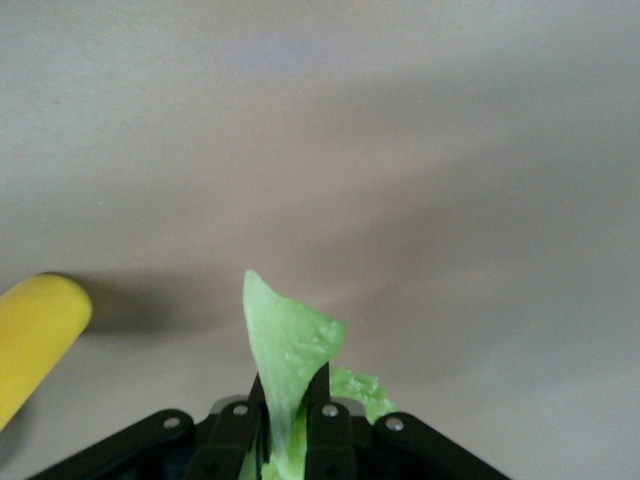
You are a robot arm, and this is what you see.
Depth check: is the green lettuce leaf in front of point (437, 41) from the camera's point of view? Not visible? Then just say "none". Yep.
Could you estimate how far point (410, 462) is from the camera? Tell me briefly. Measured from the camera, point (410, 462) is 9.7cm away.
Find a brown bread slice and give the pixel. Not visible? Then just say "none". none
